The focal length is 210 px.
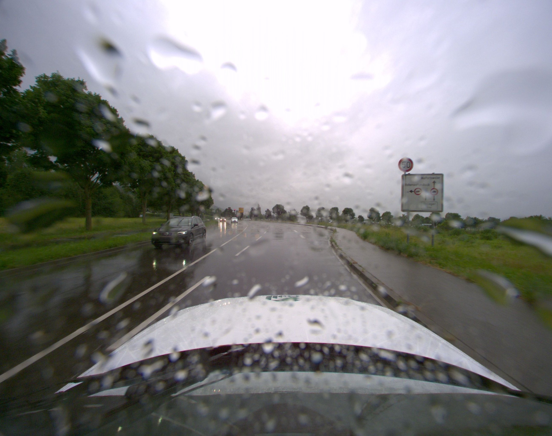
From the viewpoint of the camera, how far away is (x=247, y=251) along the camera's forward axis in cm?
939

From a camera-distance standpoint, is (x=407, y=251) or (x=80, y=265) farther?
(x=80, y=265)

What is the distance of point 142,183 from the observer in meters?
26.6

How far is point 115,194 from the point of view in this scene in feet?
238

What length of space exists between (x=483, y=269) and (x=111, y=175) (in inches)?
888

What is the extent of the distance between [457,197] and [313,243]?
263 inches

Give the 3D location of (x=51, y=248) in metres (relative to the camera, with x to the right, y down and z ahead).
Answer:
(-8.83, 1.23, 8.00)

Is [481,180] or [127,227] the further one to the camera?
[127,227]

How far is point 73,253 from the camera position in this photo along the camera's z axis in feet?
25.5

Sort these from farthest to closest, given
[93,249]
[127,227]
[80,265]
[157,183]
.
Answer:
[157,183] > [127,227] > [93,249] > [80,265]

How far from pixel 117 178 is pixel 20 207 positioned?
37.5 metres

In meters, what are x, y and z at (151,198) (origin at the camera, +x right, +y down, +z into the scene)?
(-19.92, -2.74, 32.03)

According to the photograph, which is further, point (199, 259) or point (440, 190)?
point (440, 190)

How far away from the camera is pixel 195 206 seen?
53.6m

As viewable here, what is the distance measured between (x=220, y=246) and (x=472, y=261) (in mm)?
10012

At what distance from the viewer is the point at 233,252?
29.4 feet

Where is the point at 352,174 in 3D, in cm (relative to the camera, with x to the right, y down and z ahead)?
(322, -183, 911)

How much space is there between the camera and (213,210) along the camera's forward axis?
2382 inches

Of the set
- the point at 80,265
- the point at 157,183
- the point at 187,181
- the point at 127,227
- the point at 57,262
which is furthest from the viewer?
the point at 187,181

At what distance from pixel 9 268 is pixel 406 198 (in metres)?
13.1

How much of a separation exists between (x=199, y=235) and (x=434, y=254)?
37.1ft

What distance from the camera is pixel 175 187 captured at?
105 ft

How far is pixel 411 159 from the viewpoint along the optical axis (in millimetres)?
8305
